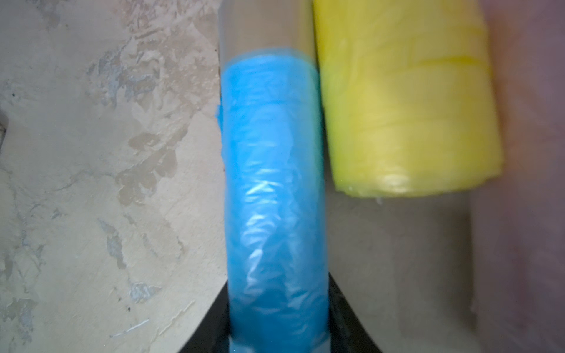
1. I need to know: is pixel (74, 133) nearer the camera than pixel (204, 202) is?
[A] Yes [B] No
[B] No
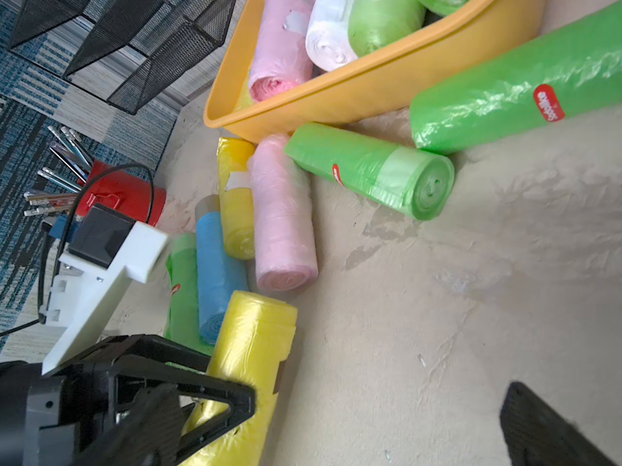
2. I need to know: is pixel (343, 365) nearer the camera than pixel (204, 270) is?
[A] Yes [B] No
[A] Yes
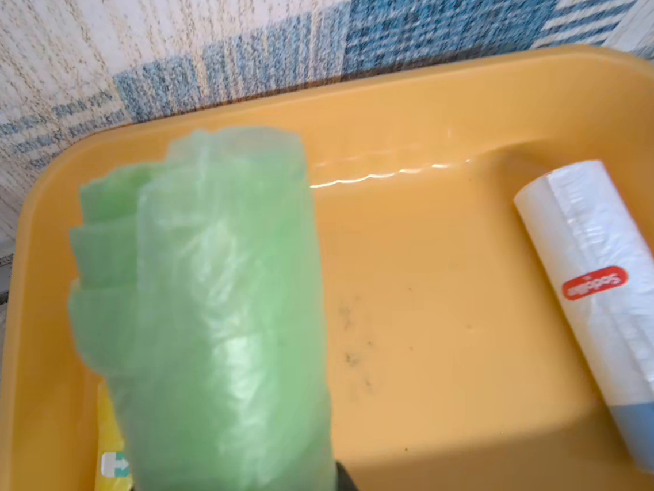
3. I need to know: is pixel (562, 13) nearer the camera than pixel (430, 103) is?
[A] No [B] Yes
[A] No
